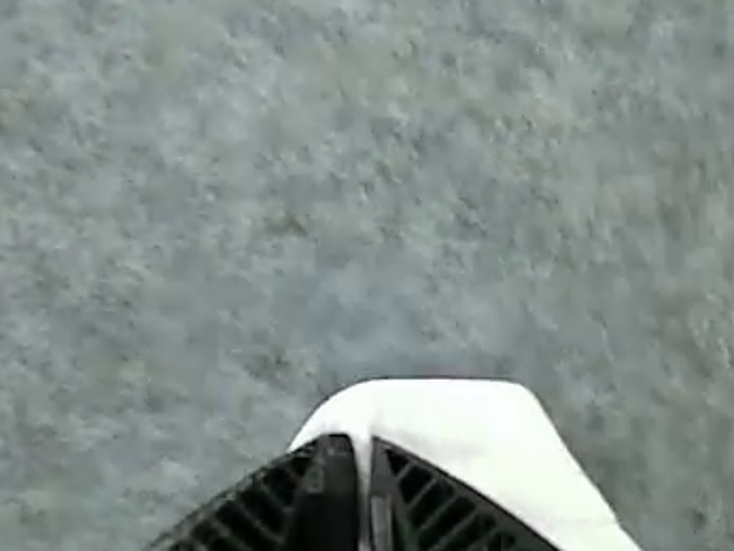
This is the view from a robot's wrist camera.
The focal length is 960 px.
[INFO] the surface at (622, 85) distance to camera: 15.0 cm
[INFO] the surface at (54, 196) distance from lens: 14.0 cm
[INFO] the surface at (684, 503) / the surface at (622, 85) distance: 6.4 cm
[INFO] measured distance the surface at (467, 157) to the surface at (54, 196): 6.1 cm
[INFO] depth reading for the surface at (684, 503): 13.5 cm
